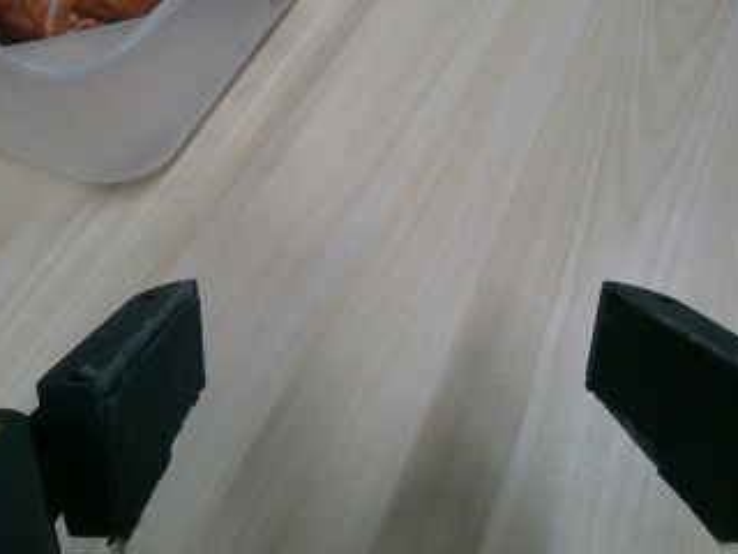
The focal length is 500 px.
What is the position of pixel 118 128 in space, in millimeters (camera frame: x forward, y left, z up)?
(130, 66, 39)

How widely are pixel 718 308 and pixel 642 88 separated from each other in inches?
3.60

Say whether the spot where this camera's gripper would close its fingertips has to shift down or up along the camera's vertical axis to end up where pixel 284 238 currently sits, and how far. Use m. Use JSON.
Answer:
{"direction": "up", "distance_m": 0.019}

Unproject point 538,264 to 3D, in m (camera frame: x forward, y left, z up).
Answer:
(0.153, -0.051, 0.004)

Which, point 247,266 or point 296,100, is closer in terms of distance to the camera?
point 247,266

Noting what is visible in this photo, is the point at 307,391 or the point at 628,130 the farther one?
the point at 628,130

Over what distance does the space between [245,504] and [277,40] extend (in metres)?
0.164

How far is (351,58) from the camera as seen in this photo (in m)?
0.191

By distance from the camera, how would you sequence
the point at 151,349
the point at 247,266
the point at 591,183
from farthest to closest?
the point at 591,183
the point at 247,266
the point at 151,349

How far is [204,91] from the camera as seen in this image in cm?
15.5

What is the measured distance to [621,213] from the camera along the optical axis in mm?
164

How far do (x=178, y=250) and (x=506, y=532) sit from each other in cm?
11.6

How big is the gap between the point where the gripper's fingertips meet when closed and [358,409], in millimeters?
32

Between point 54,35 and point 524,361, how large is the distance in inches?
7.88

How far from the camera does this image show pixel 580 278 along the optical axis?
0.499 ft

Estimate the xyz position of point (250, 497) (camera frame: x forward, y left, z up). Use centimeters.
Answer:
(11.8, 2.8, -5.3)

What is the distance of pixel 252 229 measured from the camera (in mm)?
153

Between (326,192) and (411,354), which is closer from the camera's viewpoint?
(411,354)

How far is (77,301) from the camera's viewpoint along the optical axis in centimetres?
13.8

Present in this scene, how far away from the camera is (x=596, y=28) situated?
0.208 meters

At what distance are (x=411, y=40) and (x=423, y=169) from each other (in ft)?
0.213

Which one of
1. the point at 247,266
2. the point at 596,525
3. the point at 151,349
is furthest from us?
the point at 247,266

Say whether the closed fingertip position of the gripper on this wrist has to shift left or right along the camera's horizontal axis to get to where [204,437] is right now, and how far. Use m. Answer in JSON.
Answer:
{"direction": "left", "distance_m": 0.047}

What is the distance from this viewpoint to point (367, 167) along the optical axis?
167 mm

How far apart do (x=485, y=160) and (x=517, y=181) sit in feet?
0.043

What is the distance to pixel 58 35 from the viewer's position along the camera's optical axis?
181 mm

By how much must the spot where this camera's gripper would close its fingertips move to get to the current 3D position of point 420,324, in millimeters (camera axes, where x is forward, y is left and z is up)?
(28, -9, -6)
